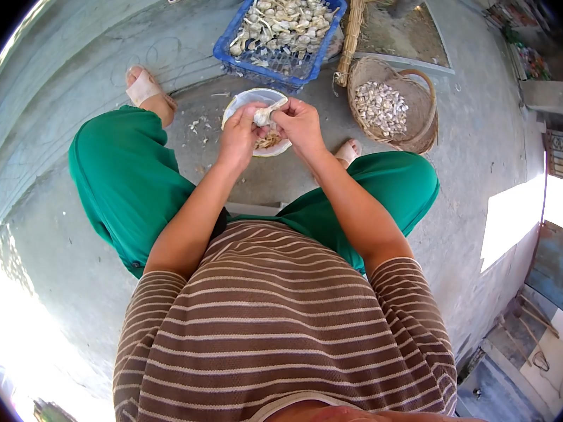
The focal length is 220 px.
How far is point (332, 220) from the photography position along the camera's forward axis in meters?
0.45

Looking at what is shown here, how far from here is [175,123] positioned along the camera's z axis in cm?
70.4

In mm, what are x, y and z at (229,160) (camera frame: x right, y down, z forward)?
(-83, -81, 339)

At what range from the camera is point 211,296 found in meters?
0.20

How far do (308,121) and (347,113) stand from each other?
0.55 meters

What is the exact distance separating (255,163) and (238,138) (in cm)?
46.1

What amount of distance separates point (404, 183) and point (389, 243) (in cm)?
12.4

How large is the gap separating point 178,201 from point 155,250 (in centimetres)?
9.5

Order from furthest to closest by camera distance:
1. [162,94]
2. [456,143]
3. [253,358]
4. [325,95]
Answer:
[456,143] → [325,95] → [162,94] → [253,358]

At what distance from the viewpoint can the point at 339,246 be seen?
434 millimetres

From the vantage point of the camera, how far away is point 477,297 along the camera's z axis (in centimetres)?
138.2

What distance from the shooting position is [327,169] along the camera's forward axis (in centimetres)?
34.4

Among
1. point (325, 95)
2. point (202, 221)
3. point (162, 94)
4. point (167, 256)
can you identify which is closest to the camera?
point (167, 256)

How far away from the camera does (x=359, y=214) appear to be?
0.34 meters

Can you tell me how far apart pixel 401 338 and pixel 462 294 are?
191.0cm

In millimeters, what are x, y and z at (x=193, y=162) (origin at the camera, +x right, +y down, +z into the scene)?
(-335, -185, 763)

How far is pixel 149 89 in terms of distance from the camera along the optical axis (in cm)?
47.0

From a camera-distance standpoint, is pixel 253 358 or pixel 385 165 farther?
pixel 385 165

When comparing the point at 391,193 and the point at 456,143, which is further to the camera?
the point at 456,143

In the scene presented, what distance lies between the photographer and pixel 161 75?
0.52 m

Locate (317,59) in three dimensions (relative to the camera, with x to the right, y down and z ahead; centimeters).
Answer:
(9.2, -40.4, 47.1)

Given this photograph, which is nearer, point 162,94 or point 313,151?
point 313,151

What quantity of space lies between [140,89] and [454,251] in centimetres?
183.3
